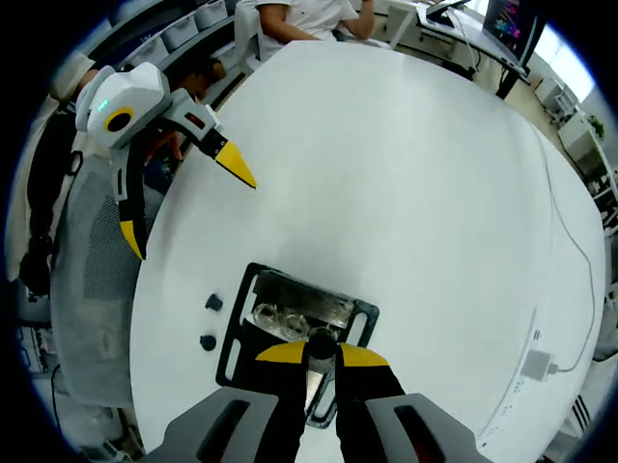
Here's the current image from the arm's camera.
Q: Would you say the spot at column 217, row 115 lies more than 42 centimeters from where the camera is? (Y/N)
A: N
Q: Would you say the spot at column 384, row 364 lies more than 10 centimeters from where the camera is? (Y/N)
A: N
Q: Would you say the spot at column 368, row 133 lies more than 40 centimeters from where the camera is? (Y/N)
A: N
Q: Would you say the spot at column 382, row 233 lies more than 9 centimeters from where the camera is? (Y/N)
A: Y
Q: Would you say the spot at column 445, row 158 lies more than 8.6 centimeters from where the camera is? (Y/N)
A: Y
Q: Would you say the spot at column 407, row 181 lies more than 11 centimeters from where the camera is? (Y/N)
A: Y
